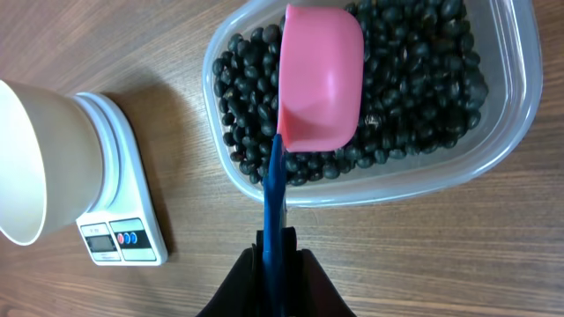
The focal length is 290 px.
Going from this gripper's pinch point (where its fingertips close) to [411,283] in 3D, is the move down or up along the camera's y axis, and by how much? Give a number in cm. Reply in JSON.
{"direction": "down", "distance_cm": 5.8}

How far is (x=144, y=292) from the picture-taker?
0.377m

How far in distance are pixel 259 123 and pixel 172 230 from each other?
8.73 inches

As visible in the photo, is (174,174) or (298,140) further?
(174,174)

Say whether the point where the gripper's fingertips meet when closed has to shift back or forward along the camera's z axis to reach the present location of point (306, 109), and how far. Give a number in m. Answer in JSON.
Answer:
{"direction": "forward", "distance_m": 0.035}

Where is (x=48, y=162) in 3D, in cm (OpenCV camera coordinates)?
(-19.8, 0.4, 24.2)

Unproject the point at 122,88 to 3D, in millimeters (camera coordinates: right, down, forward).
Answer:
(-183, -82, 333)

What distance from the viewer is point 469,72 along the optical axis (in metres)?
0.142

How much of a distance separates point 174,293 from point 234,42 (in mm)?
311

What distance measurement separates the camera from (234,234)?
28.4cm

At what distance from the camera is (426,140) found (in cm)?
15.6

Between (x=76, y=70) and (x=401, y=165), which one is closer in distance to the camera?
(x=401, y=165)

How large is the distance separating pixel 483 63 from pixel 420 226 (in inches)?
4.46

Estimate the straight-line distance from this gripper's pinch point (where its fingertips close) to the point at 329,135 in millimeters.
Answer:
65

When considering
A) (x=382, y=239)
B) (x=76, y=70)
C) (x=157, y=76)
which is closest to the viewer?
(x=382, y=239)

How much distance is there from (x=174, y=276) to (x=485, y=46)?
36.0 centimetres

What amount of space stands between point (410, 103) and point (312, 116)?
7.0 cm

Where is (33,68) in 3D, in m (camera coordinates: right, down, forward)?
(-0.372, -0.136, 0.428)

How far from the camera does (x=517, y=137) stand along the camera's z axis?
0.360 feet

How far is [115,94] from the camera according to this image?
1.123ft

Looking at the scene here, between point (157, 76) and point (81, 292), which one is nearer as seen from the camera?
point (157, 76)

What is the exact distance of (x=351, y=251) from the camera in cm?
22.8

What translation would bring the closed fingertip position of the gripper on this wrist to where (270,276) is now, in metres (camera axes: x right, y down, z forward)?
(-0.002, -0.003, -0.018)

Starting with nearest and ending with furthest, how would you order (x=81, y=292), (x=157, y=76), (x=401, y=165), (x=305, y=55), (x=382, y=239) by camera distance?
(x=305, y=55) → (x=401, y=165) → (x=382, y=239) → (x=157, y=76) → (x=81, y=292)

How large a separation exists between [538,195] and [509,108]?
0.092m

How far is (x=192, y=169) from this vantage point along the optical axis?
0.299 metres

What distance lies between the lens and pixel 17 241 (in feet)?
0.944
